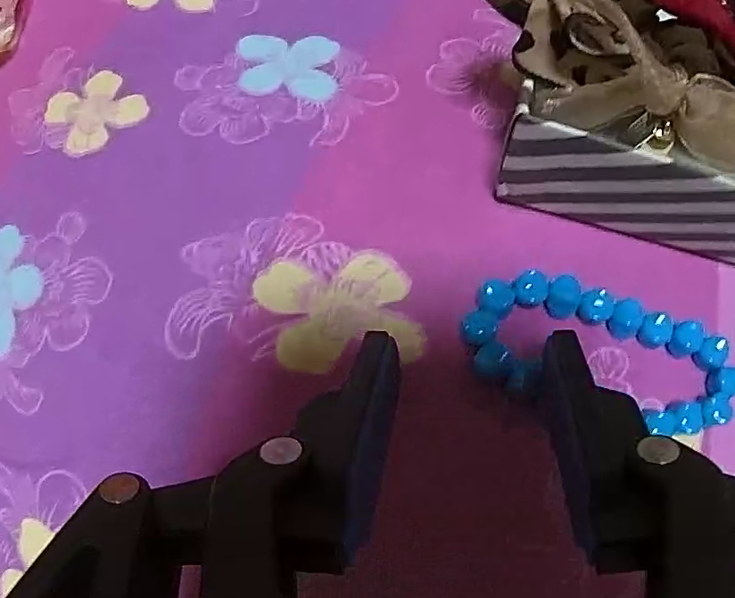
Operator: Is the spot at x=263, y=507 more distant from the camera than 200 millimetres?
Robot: no
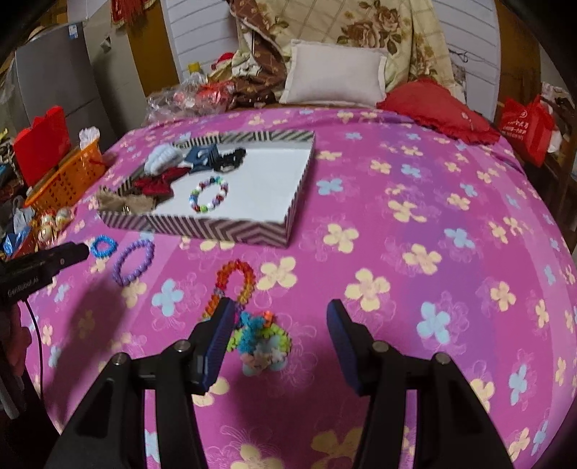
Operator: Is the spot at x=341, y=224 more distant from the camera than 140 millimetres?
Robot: yes
